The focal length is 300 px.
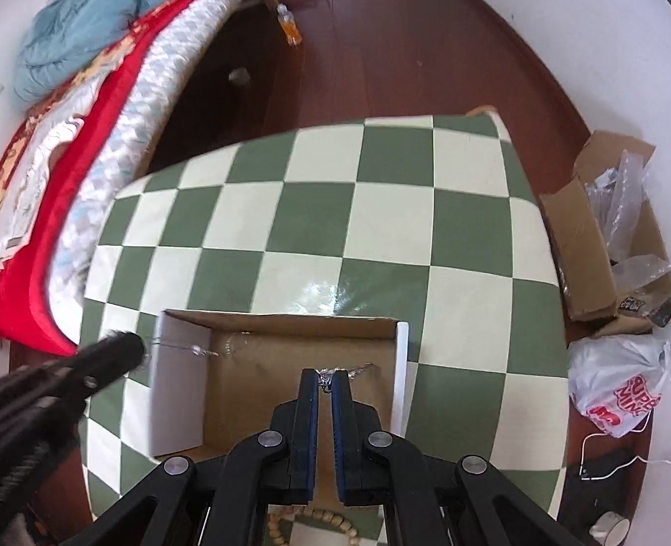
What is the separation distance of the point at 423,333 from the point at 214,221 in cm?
23.4

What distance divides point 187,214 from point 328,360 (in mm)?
230

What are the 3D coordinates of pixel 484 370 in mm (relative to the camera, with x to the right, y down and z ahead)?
(116, 72, 207)

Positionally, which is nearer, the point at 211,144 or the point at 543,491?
the point at 543,491

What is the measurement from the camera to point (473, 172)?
26.2 cm

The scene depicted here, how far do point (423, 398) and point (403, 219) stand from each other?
0.493 ft

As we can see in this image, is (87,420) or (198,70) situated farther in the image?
(198,70)

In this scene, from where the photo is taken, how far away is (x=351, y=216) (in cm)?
27.0

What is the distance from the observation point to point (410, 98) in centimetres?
87.3

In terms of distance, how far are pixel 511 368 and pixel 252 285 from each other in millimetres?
233

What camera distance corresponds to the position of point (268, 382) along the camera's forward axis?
23.6 centimetres

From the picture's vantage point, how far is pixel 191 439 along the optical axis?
21.3 centimetres

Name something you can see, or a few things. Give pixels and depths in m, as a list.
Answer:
- checkered tabletop [376, 223]: 0.264 m
- open cardboard box [179, 390]: 0.208 m

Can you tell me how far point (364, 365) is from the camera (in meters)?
0.226

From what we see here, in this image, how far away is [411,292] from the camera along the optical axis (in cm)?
23.8

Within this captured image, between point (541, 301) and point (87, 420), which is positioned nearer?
point (541, 301)

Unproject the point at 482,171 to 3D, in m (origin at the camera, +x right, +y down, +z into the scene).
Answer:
(0.142, -0.101, 0.260)

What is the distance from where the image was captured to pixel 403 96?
2.893 feet
